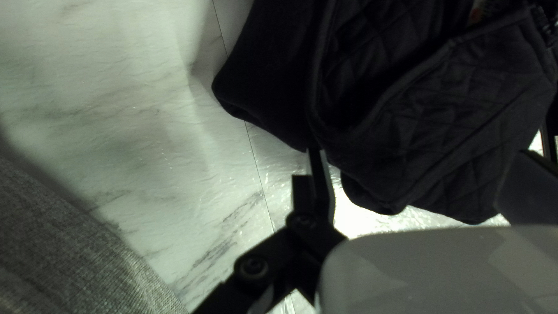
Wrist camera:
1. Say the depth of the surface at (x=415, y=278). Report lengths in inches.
Maybe 2.6 inches.
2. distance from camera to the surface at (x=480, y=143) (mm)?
I'd say 205 millimeters.
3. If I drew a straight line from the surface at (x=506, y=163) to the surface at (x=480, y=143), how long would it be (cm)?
Around 3.0 centimeters.
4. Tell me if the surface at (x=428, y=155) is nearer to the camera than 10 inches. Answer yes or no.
Yes
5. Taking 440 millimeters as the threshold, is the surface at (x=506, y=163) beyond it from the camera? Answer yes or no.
No
